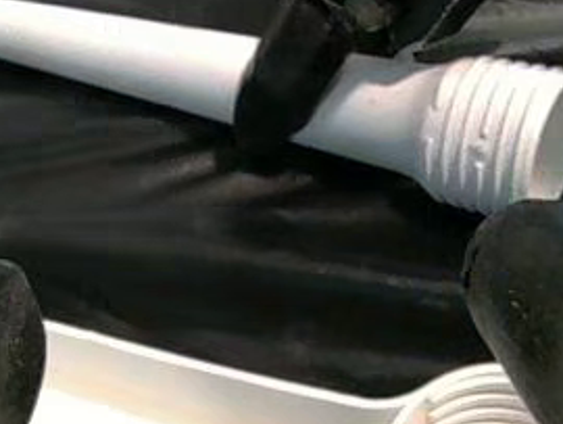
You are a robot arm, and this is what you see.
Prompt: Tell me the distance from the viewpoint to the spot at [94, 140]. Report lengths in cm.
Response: 31.4

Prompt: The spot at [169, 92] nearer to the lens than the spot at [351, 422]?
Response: no

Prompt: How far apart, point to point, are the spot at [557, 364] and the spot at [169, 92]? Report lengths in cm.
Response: 23.8

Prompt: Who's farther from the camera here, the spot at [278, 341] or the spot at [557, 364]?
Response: spot at [278, 341]

